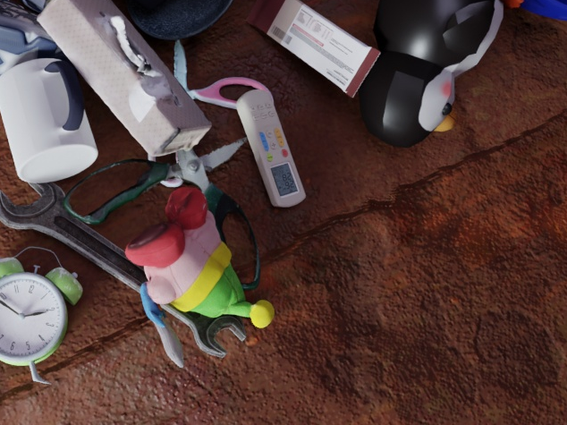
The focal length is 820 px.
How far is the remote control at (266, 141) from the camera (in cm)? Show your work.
Edges: (250, 89), (290, 207)
Physical size parallel to the image plane ≈ 12.7 cm
Size in the image = √((290 − 250)² + (207 − 89)²) = 125 px
Depth = focal length × physical size ÷ size in the image = 820 × 12.7 ÷ 125 = 83.3 cm
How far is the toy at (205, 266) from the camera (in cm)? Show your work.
Edges: (177, 187), (264, 328)
Physical size parallel to the image plane ≈ 15.0 cm
Size in the image = √((264 − 177)² + (328 − 187)²) = 166 px
Depth = focal length × physical size ÷ size in the image = 820 × 15.0 ÷ 166 = 74.1 cm
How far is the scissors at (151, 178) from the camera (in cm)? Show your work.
Edges: (65, 209), (242, 209)
Physical size parallel to the image plane ≈ 17.5 cm
Size in the image = 242 − 65 = 177 px
Depth = focal length × physical size ÷ size in the image = 820 × 17.5 ÷ 177 = 81.1 cm
